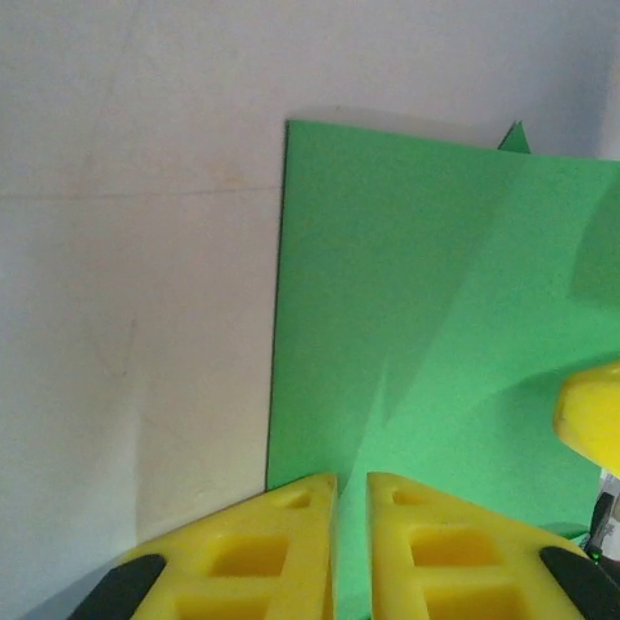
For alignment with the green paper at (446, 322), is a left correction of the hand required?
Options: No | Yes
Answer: No
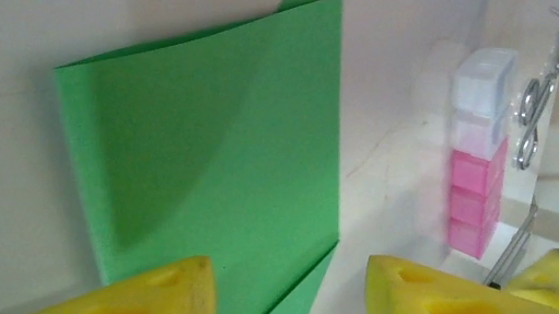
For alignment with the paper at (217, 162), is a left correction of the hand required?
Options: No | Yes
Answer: Yes
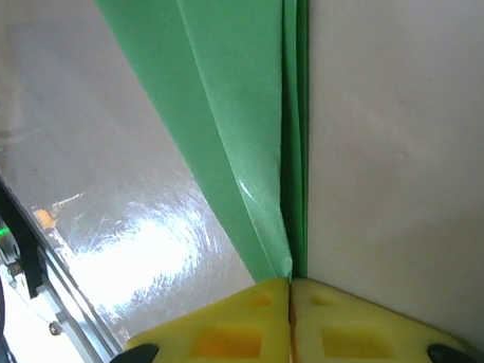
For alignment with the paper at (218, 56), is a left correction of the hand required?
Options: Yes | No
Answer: Yes
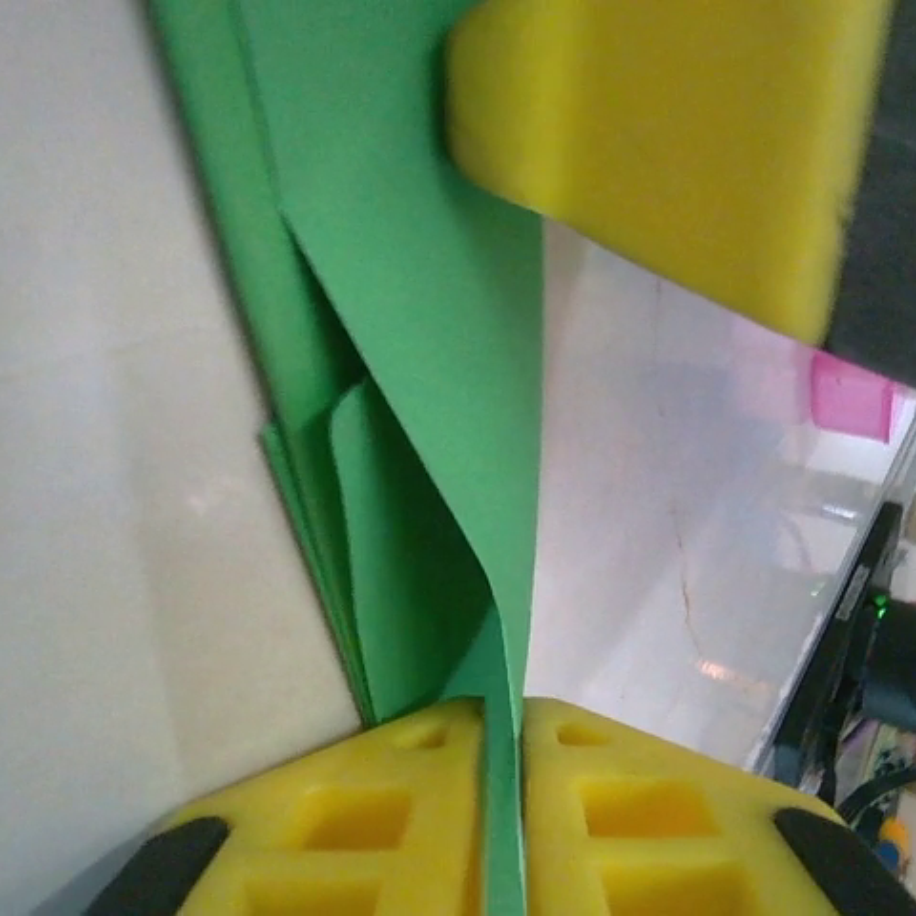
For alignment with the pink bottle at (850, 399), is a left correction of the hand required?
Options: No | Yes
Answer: No
